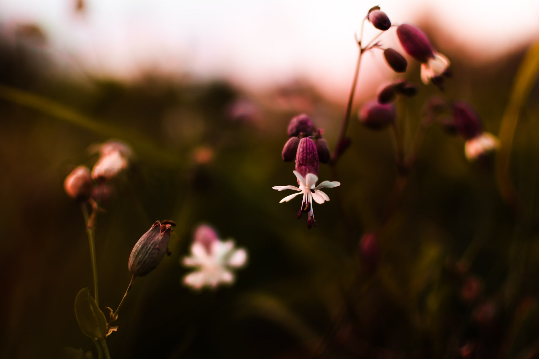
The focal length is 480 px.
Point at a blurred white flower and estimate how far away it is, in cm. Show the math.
Position in the image: (212, 260)
Opposite edges: (193, 288), (226, 240)
Span in pixels = sqrt((226 - 193)**2 + (288 - 240)**2) = 58 px
Physical span ~ 1.9 cm
Distance = focal length * physical span / span in pixels = 480 * 1.9 / 58 = 15.7 cm
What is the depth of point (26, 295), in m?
0.165
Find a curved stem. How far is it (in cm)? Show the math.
Position in the image: (91, 243)
Opposite edges: (90, 200), (98, 304)
Span in pixels = sqrt((98 - 90)**2 + (304 - 200)**2) = 104 px
Physical span ~ 2.8 cm
Distance = focal length * physical span / span in pixels = 480 * 2.8 / 104 = 12.9 cm
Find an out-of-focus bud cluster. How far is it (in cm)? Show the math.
Position in the image: (99, 172)
Opposite edges: (72, 198), (127, 145)
Span in pixels = sqrt((127 - 72)**2 + (198 - 145)**2) = 76 px
Physical span ~ 2.4 cm
Distance = focal length * physical span / span in pixels = 480 * 2.4 / 76 = 15.2 cm
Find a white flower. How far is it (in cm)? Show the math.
Position in the image: (308, 193)
Opposite edges: (279, 202), (339, 182)
Span in pixels = sqrt((339 - 279)**2 + (202 - 182)**2) = 63 px
Physical span ~ 1.7 cm
Distance = focal length * physical span / span in pixels = 480 * 1.7 / 63 = 13.0 cm
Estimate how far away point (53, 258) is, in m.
0.185
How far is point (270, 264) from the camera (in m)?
0.221
